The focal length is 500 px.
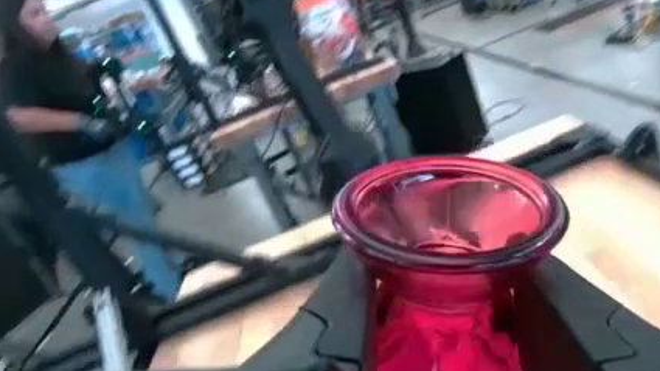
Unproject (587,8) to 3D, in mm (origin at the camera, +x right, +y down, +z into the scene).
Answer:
(2575, -1776, 4776)

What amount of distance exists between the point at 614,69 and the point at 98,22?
3.60 metres

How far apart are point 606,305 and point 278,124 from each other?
2092 millimetres

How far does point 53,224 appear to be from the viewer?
0.70m

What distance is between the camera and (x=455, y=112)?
2.94m

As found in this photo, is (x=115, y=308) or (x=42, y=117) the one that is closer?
(x=115, y=308)

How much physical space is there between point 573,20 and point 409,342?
18.036ft

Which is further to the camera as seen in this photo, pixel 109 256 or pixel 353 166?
pixel 109 256

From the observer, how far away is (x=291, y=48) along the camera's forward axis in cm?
65.8

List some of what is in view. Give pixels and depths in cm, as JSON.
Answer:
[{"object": "person", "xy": [45, 110], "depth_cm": 237.8}]

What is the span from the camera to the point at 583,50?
387.3 cm

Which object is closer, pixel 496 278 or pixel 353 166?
pixel 496 278

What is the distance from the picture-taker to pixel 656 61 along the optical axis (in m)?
3.10

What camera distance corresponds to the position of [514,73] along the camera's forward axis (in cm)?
405.7

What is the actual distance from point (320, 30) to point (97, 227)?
1.56 metres

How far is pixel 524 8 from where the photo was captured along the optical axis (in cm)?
564.5

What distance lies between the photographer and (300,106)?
26.75 inches

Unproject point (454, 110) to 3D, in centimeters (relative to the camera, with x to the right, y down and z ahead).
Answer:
(73.7, -44.1, 293.5)
